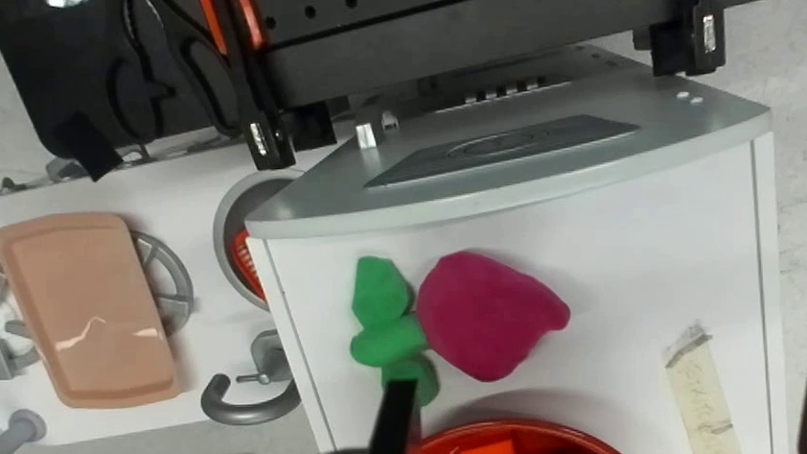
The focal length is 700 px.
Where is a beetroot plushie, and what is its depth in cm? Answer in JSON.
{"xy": [490, 314], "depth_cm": 31.2}
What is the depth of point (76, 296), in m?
0.763
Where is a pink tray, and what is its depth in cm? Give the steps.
Position in the image: (91, 310)
Edges: (54, 215), (123, 407)
Size in the image = √((123 − 54)² + (407 − 215)²) = 204 px
Real size ≈ 22.3 cm
Distance from the camera = focal length × real size ÷ size in the image = 700 × 22.3 ÷ 204 = 76.5 cm
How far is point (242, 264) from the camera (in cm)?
77.0
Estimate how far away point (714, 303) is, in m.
0.348
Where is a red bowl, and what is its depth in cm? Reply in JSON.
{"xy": [564, 433], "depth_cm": 34.5}
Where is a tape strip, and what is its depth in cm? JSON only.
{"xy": [706, 425], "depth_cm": 37.5}
